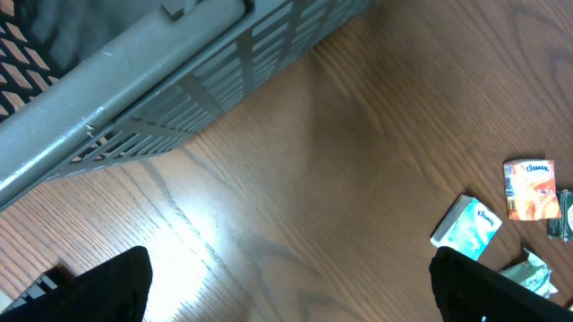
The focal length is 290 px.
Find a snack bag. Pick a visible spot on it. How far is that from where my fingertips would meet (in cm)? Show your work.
Where the fingertips would meet: at (286, 264), depth ≈ 9.5 cm
Snack bag: at (530, 173), depth ≈ 35.3 cm
Forward = object depth - fingertip depth = 35.3 - 9.5 = 25.8 cm
Right of the fingertips ≈ 29.8 cm
Down from the fingertips ≈ -1.9 cm
Distance = √(forward² + right² + down²) = √(25.8² + 29.8² + (-1.9)²) = 39.5 cm
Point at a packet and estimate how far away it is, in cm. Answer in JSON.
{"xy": [530, 273], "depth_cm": 35.6}
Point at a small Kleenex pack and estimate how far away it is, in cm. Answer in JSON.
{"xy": [470, 224], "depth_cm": 34.7}
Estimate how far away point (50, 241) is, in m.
0.335
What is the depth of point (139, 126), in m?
0.153
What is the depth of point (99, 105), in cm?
7.9
